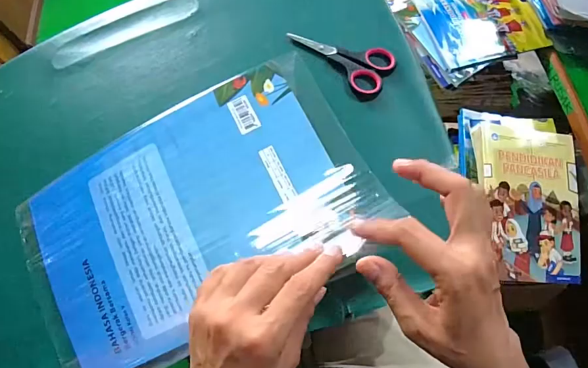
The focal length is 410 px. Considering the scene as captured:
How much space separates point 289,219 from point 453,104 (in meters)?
0.794

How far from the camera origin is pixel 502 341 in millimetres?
227

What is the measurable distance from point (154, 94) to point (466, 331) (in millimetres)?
355

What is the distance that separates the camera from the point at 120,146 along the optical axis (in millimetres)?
376

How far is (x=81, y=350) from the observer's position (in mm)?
317

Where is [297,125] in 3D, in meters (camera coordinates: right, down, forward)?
(0.003, -0.054, 0.371)

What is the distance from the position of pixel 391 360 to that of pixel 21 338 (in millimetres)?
430

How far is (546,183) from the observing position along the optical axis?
0.653 meters

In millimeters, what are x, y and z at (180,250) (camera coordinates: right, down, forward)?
(-100, 56, 344)

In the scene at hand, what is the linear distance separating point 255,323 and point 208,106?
0.764ft

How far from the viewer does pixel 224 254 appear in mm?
343

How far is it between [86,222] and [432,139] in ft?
1.122

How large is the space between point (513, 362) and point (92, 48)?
54.0 centimetres

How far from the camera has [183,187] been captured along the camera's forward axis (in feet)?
1.189

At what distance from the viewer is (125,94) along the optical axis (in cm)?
39.6

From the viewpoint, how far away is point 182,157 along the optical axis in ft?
1.217

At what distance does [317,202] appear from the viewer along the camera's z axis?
346 millimetres

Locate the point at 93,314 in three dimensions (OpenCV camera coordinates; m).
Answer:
(-0.189, 0.115, 0.330)
